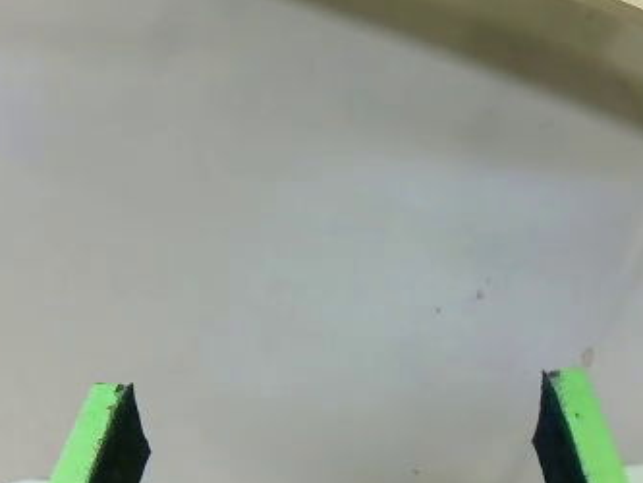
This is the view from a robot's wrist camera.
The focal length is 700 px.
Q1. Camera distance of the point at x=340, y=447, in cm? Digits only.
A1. 42.3

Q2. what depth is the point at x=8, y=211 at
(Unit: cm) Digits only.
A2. 49.3

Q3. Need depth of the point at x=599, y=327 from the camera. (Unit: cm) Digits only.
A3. 40.6

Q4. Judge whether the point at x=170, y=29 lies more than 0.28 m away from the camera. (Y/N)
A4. Y.

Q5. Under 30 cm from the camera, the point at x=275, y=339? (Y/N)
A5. N.

